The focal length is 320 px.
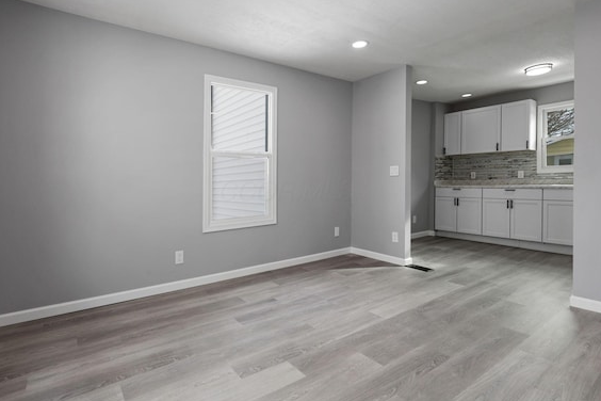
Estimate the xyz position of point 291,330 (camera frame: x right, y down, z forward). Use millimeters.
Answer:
(-69, 936, 2365)

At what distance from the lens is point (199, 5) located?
99.0 inches

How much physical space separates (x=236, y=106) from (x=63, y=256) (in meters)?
2.19

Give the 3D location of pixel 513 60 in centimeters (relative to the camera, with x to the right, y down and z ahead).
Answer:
(255, -169, 392)

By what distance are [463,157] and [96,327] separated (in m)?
6.51

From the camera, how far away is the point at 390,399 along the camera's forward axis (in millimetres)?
1635

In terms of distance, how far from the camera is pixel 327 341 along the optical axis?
2203 mm

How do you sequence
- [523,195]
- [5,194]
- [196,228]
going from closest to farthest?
[5,194] < [196,228] < [523,195]

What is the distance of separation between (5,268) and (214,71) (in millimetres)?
2486

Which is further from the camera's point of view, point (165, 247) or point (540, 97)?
point (540, 97)

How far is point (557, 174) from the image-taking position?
5.24 metres

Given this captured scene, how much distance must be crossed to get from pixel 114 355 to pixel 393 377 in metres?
1.68

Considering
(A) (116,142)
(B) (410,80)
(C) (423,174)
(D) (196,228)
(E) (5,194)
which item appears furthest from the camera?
(C) (423,174)

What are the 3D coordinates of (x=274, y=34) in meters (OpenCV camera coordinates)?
(-0.26, -1.62, 3.07)

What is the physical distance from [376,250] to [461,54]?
2593 millimetres

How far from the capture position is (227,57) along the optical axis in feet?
11.2

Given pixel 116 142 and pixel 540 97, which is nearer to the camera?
pixel 116 142

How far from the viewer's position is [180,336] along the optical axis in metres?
2.25

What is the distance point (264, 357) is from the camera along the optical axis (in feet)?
6.55

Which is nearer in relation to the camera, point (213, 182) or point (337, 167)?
point (213, 182)

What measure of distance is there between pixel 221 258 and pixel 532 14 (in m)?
3.68

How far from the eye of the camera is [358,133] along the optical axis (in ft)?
15.2

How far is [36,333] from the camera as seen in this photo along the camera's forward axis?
7.42 feet
